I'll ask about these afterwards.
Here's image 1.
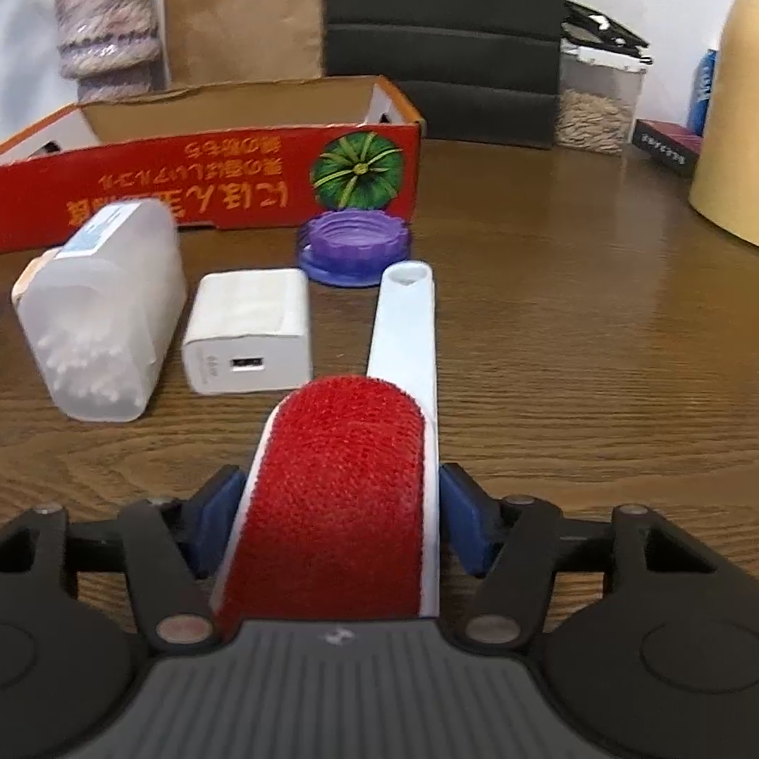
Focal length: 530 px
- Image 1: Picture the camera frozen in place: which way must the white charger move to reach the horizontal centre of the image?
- Right.
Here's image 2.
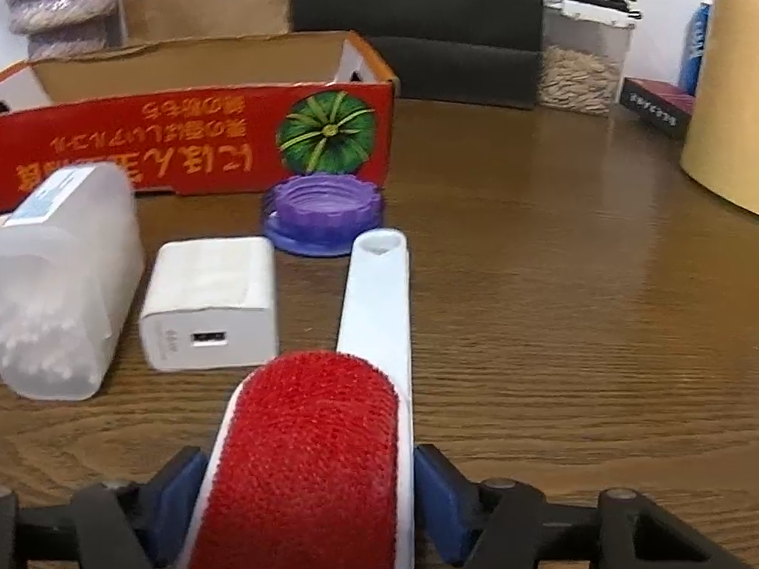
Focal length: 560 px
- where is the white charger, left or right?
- Left.
